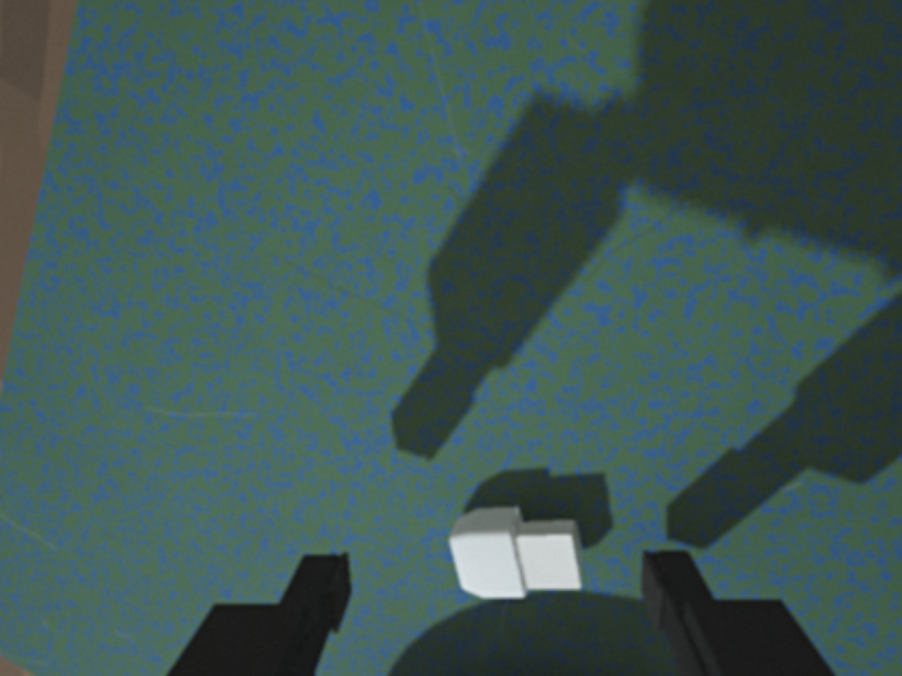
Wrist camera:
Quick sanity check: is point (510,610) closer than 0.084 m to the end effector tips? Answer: Yes.
